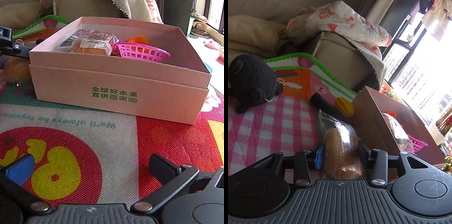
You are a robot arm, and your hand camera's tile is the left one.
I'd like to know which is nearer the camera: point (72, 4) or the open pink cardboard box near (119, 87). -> open pink cardboard box near (119, 87)
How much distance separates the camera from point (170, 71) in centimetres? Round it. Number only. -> 16
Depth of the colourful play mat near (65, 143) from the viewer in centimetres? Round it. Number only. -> 17
